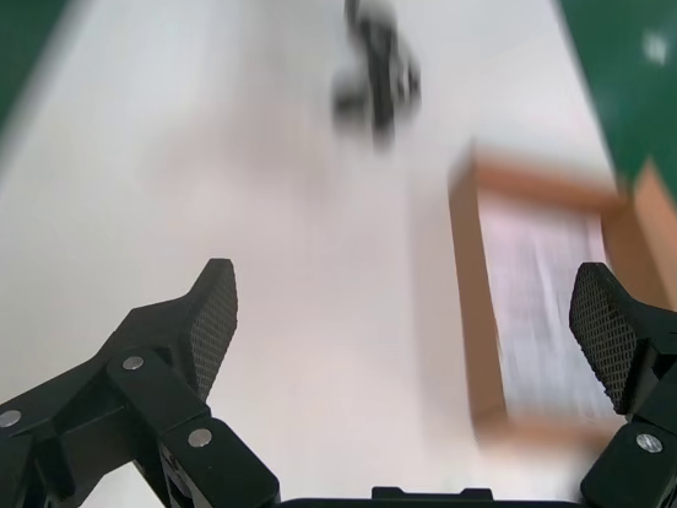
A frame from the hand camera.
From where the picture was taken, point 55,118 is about 0.454 metres away.
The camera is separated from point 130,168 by 0.439 metres.
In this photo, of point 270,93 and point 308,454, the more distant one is point 270,93.
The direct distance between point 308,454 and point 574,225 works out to 0.309 metres.
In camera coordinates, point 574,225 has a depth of 0.474 metres.
